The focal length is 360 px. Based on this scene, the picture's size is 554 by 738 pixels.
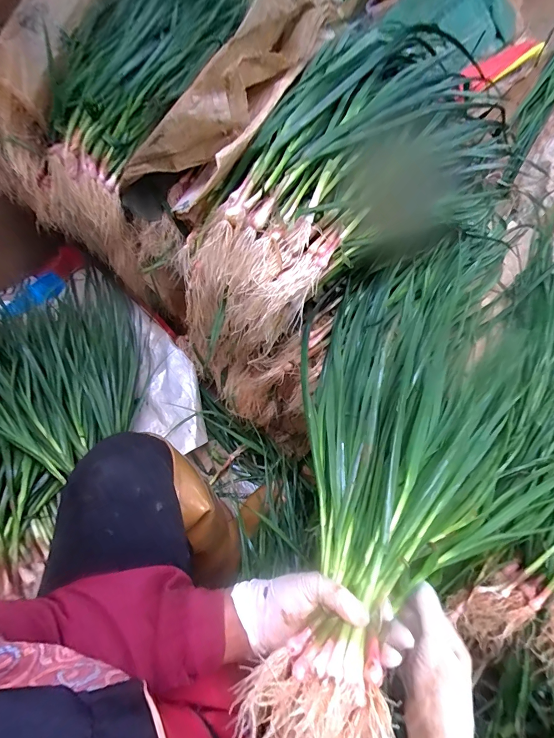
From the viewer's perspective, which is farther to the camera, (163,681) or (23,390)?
(23,390)

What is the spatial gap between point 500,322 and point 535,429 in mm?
193

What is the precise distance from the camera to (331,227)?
19.48 inches

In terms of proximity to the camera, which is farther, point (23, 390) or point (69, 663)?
point (23, 390)

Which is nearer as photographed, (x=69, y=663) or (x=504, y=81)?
(x=69, y=663)

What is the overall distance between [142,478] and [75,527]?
0.256 ft

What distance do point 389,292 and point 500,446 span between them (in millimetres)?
272

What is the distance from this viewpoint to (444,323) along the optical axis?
58.5 cm

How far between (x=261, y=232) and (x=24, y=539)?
697 mm

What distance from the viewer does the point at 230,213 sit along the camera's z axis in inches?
19.79

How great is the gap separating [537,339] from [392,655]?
0.494 m

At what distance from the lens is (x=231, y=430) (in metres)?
0.736

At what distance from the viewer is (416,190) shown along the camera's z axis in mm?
578

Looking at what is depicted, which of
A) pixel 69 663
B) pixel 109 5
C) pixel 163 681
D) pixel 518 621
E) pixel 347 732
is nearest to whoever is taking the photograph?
pixel 69 663

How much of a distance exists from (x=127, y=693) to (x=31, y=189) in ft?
2.826

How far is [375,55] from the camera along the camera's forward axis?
53.6cm

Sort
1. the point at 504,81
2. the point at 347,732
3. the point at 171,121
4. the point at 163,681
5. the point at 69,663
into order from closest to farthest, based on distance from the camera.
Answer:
the point at 69,663
the point at 347,732
the point at 163,681
the point at 171,121
the point at 504,81

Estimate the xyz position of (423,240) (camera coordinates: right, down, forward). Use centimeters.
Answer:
(24.1, -21.1, 59.0)

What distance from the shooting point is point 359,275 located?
0.591 m

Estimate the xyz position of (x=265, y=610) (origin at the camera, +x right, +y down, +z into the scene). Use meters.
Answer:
(-0.012, 0.233, 0.346)

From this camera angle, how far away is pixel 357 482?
1.317 ft

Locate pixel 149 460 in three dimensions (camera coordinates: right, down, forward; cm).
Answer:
(-13.2, 9.4, 37.0)

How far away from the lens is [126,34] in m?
0.641
